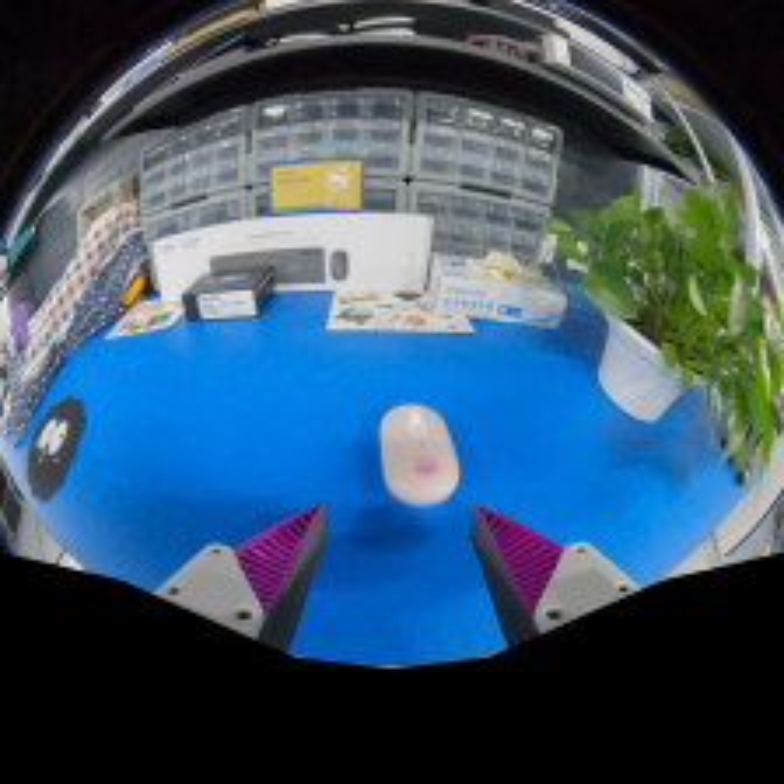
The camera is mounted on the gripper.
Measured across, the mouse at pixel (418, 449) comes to 54 millimetres.
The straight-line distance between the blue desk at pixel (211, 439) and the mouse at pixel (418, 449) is 198 millimetres.
